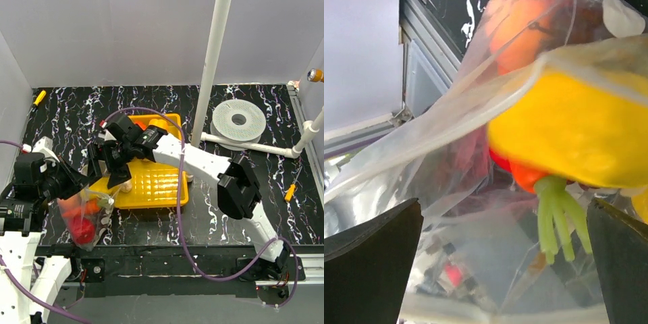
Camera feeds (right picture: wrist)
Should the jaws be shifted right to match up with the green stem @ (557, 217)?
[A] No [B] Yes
[B]

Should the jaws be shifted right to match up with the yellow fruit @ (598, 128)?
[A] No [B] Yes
[B]

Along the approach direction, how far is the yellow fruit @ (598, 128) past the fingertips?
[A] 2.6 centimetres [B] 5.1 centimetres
[A]

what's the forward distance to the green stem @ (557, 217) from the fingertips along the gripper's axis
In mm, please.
13 millimetres

